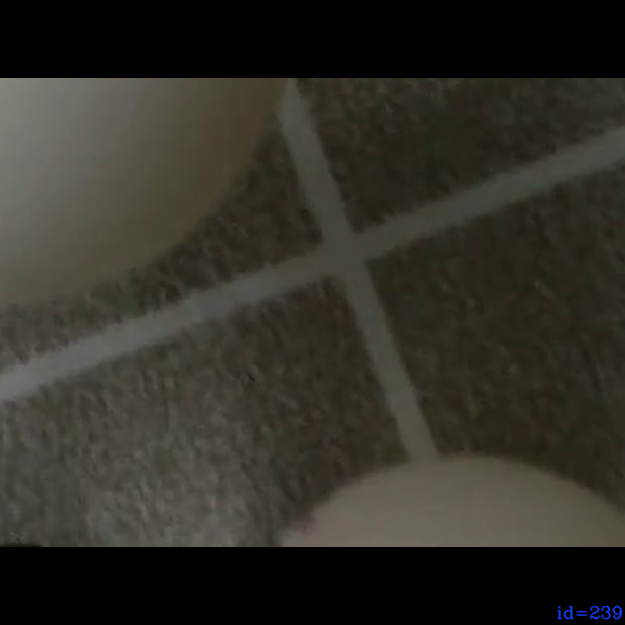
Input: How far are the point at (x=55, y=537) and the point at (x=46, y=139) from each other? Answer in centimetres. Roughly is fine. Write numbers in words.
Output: five centimetres
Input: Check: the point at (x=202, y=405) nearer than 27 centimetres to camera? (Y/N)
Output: Y
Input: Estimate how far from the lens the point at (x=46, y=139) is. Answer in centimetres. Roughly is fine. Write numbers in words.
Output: eight centimetres
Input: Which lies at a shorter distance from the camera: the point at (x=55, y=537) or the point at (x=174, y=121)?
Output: the point at (x=174, y=121)
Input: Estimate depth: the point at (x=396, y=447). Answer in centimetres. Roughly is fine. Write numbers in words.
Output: twelve centimetres
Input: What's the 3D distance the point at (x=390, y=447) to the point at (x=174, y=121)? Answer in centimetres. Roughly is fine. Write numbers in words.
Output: five centimetres
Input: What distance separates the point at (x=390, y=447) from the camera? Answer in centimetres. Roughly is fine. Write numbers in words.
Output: twelve centimetres
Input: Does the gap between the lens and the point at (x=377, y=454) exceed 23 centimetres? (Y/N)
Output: N
